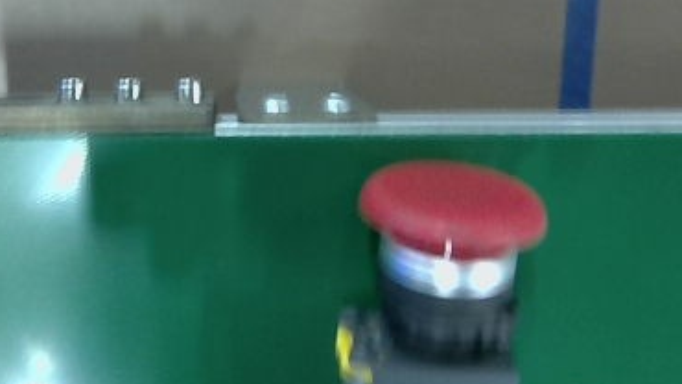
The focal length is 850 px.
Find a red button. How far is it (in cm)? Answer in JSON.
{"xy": [437, 207], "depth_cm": 19.9}
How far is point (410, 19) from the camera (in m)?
0.268
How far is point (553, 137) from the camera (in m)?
0.204
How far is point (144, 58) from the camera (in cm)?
27.1
